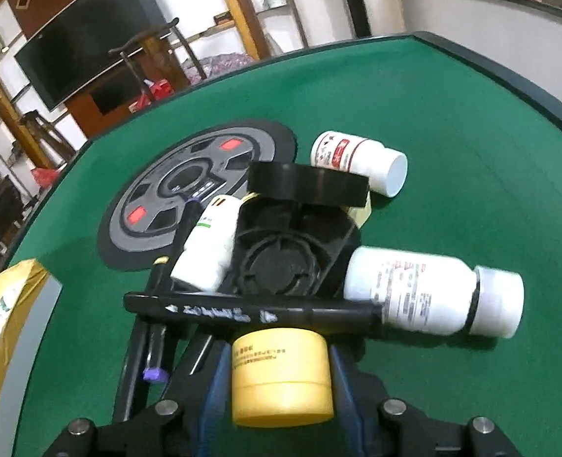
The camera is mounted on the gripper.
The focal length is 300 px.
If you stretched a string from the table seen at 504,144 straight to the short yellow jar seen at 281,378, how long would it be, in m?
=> 0.253
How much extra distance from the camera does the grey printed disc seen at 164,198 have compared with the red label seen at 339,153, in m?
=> 0.094
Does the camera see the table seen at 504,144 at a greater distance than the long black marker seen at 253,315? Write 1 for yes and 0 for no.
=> 1
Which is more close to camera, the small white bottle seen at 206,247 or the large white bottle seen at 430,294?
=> large white bottle
